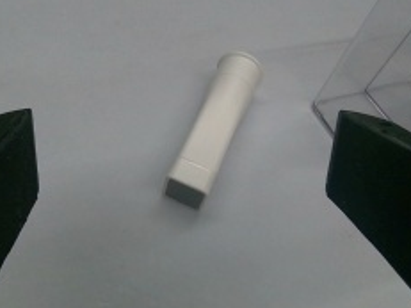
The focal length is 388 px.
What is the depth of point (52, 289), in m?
0.154
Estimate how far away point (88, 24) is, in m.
0.256
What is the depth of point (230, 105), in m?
0.194
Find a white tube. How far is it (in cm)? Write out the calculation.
Location: (214, 127)
Edges: (196, 120), (232, 136)
Size in pixels = sqrt((232 - 196)^2 + (136 - 120)^2) = 39 px
Physical size: about 1.9 cm
Distance from the camera = focal length * physical size / size in pixels = 388 * 1.9 / 39 = 18.9 cm
